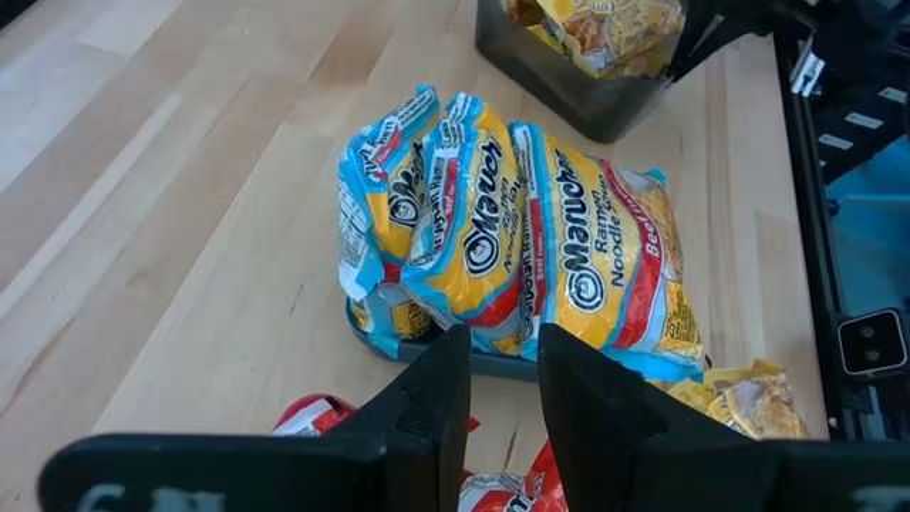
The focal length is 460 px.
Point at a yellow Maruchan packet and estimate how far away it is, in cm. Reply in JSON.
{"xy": [462, 268], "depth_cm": 19.4}
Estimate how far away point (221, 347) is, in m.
0.292
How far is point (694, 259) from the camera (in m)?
0.388
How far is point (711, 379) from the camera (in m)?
0.304
